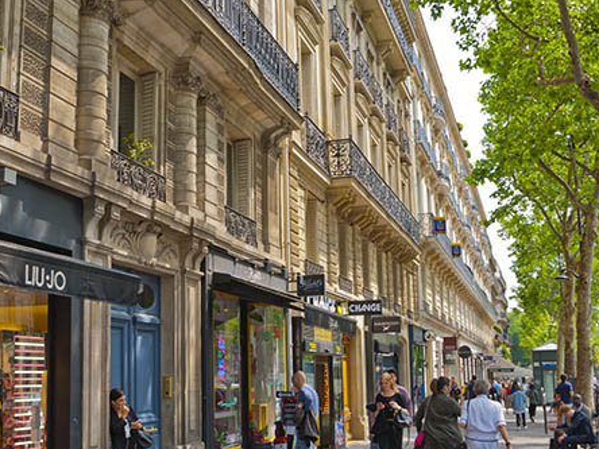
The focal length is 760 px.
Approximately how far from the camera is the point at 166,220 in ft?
34.5

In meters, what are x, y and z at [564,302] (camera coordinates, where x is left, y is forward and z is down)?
(-11.27, 32.76, 3.35)

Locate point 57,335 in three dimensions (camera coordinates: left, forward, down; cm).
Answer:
(275, 852, 125)

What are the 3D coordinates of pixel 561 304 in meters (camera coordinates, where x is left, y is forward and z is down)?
(-12.66, 37.20, 3.87)

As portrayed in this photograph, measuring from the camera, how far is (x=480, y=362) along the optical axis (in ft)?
178

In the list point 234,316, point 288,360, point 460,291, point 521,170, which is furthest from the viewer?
point 460,291

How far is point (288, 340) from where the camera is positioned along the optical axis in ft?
51.1

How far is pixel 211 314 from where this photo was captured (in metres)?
12.0

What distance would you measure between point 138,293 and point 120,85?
12.5 ft

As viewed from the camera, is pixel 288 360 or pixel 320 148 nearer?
pixel 288 360

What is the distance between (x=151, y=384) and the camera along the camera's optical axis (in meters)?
10.8

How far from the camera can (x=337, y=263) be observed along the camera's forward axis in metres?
20.4

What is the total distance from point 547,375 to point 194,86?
110ft

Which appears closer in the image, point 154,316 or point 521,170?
point 154,316

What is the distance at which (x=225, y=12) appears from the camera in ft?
42.2

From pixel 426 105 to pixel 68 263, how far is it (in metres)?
33.8

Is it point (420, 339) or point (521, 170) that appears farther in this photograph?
point (420, 339)

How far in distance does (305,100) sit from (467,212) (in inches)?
1577

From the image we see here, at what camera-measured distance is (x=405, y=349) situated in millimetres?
27218

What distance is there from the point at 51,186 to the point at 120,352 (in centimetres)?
275

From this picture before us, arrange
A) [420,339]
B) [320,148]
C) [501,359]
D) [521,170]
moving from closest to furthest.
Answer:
[320,148]
[521,170]
[420,339]
[501,359]

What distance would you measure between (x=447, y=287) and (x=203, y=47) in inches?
1305

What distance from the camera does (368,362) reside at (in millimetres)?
21522
